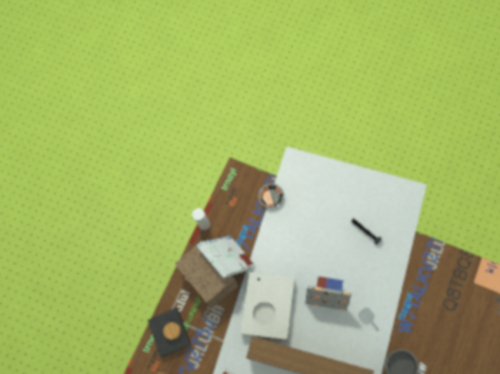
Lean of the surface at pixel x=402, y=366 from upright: 90 degrees
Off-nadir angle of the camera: 19 degrees
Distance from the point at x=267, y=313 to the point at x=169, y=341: 0.193m
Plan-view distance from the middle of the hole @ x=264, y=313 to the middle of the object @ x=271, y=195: 0.240m
